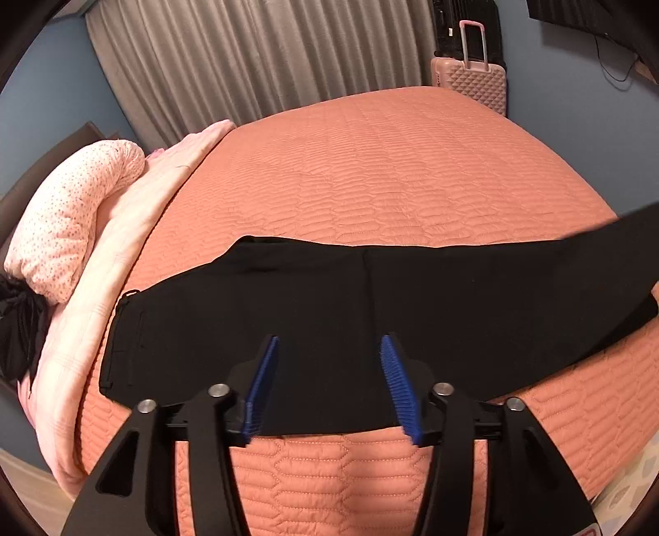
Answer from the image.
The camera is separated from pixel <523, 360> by 19.8 centimeters.
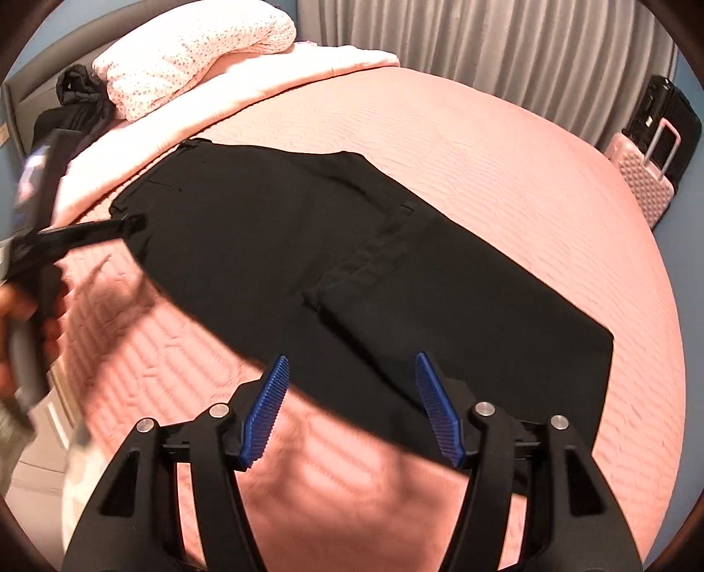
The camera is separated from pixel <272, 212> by 31.6 centimeters.
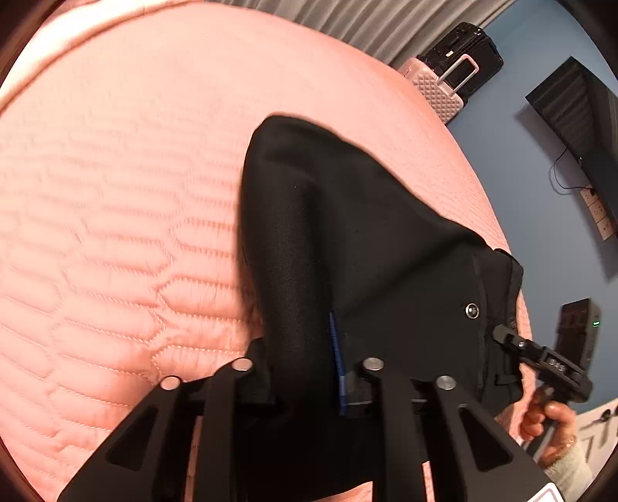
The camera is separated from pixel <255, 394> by 6.9 centimeters.
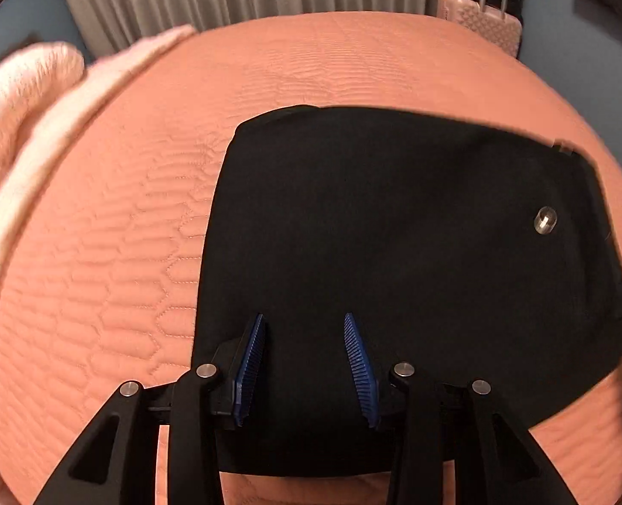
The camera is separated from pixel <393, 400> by 7.0 centimeters.
